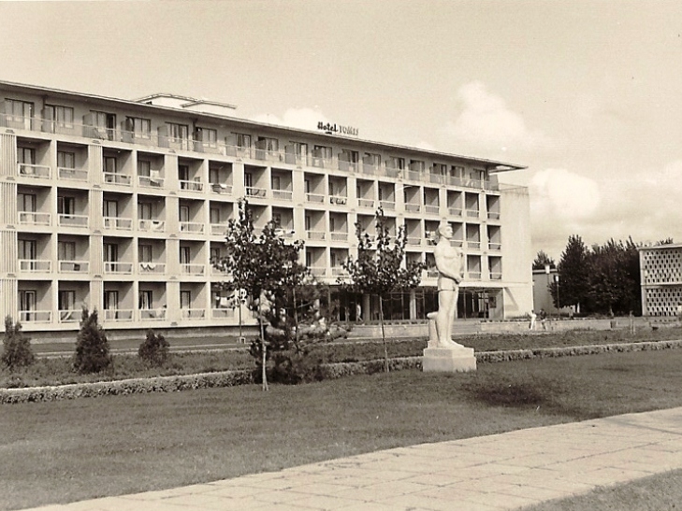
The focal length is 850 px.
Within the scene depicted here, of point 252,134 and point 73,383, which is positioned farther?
point 252,134

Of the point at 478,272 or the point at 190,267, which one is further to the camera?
the point at 478,272

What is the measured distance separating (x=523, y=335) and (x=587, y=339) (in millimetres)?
4188

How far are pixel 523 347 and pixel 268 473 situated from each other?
2238 centimetres

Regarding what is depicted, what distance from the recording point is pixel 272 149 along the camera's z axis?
59.9 meters

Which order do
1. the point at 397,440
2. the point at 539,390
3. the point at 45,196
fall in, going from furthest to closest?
the point at 45,196 > the point at 539,390 > the point at 397,440

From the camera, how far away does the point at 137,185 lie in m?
50.7

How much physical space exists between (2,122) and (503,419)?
127 ft

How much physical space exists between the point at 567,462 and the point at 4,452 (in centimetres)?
686

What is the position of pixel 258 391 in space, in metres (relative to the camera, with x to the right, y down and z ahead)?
(-1.75, 2.90, 18.11)

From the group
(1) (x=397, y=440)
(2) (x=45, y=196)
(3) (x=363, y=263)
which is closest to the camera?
(1) (x=397, y=440)

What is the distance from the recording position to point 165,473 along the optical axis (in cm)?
892

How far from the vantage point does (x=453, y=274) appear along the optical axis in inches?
793

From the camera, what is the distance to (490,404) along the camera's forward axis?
15.4 m

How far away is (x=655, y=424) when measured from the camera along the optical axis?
12656mm

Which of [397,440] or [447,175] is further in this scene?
[447,175]

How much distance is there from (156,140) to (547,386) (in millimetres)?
39193

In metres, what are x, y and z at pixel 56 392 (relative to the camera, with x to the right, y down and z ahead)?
(-5.79, 2.80, 17.32)

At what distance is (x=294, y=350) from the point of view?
20162mm

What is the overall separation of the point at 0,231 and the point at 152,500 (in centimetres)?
4051

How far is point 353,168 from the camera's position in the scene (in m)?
64.1

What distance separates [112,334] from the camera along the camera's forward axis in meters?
48.2

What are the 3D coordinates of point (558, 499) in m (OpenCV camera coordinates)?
(1.89, 2.11, 7.41)
